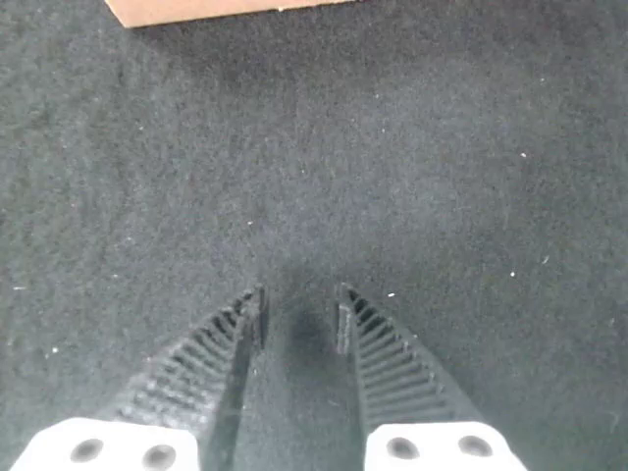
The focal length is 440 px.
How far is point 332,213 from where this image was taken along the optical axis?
142 millimetres

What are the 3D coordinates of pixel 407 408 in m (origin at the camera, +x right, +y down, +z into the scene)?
(0.019, 0.034, 0.085)

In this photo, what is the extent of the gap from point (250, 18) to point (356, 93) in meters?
0.043

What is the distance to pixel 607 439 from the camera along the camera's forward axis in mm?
136

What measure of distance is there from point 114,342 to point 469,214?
0.118 m

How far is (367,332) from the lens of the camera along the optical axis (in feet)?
0.354

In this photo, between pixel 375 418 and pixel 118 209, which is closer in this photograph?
pixel 375 418

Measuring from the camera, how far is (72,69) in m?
0.145

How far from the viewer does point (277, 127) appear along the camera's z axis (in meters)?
0.145

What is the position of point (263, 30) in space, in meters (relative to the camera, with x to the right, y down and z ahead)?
(-0.015, -0.066, 0.148)

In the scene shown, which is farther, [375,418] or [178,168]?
[178,168]

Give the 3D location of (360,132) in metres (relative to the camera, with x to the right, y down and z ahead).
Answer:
(0.017, -0.032, 0.145)

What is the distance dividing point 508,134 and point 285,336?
97 millimetres

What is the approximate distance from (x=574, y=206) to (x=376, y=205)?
0.064m

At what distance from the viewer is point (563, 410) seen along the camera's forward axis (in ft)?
0.448

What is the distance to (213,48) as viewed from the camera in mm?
147

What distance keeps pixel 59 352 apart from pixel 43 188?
0.168 ft

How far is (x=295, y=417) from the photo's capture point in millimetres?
136

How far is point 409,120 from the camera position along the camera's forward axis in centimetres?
14.6

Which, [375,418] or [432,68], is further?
[432,68]

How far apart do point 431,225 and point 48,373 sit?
12.7cm
